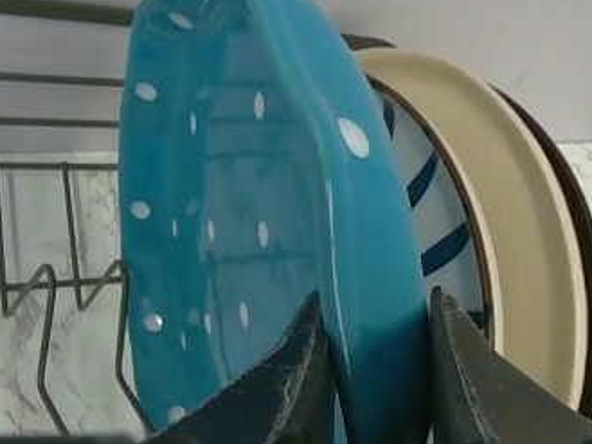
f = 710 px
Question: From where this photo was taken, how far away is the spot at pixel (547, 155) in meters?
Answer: About 0.23 m

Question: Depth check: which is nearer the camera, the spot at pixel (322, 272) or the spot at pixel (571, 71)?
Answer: The spot at pixel (322, 272)

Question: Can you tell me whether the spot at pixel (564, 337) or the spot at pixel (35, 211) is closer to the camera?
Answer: The spot at pixel (564, 337)

